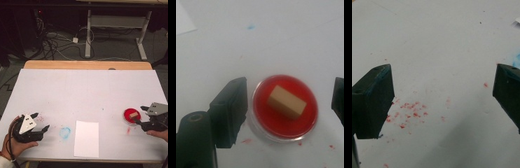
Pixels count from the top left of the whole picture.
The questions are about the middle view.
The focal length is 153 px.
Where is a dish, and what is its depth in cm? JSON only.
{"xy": [270, 122], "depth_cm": 15.4}
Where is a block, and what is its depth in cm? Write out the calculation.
Position in the image: (286, 101)
Edge pixels: (271, 93), (302, 113)
Size in pixels = √((302 - 271)² + (113 - 93)²) = 37 px
Actual size ≈ 3.5 cm
Depth = focal length × actual size / size in pixels = 153 × 3.5 / 37 = 14.5 cm
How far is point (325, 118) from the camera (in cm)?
19.1
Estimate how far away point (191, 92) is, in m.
0.162
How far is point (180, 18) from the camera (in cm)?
20.2
